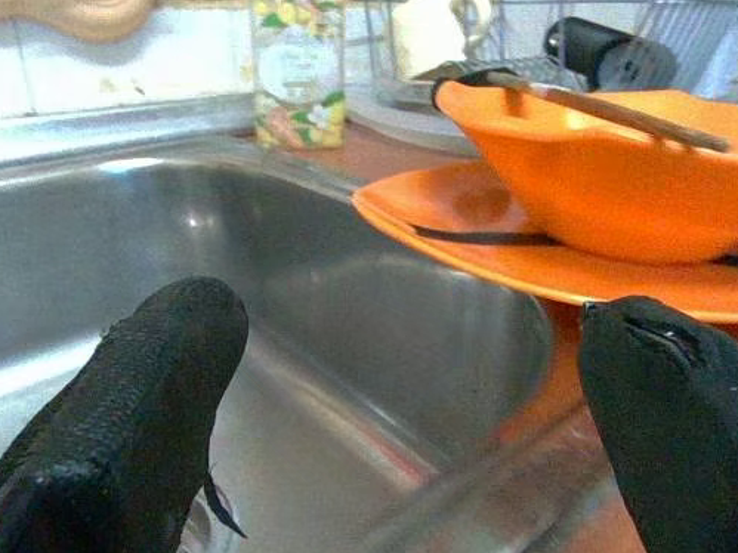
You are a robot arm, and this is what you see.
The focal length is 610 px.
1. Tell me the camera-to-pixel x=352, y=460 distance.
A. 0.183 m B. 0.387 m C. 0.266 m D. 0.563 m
B
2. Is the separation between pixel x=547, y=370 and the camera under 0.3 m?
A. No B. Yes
B
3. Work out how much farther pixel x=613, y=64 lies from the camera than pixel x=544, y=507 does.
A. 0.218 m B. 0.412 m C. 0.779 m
B
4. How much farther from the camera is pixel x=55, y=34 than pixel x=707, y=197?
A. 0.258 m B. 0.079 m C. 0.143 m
A
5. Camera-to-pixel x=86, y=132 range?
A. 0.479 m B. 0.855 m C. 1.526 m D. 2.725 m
A
